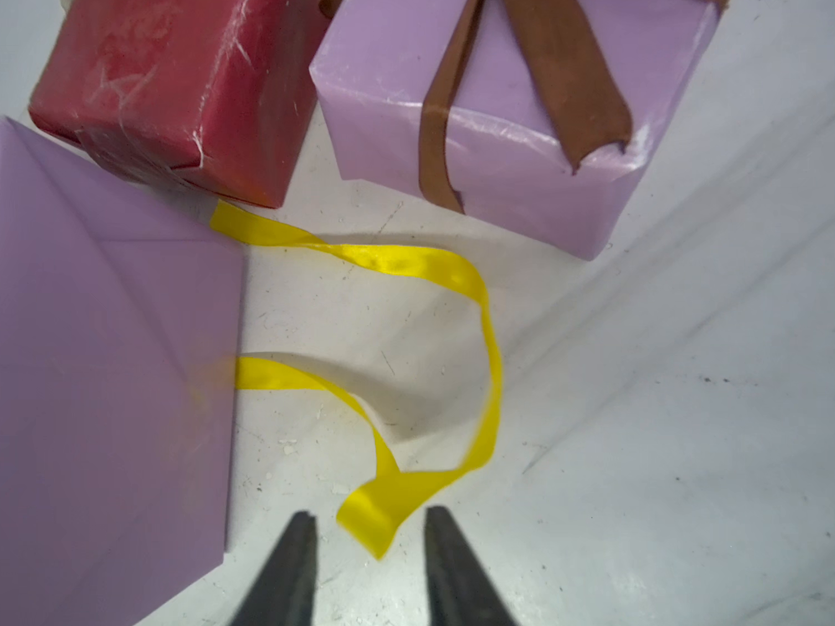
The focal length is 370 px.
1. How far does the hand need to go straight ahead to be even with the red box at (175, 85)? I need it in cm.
14.3 cm
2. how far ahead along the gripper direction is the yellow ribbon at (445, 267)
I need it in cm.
13.1 cm
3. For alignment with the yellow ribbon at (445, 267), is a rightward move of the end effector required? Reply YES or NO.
YES
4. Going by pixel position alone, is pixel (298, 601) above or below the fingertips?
Below
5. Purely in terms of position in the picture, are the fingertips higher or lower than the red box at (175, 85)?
Lower
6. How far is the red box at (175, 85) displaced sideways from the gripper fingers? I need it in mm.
Left: 94 mm
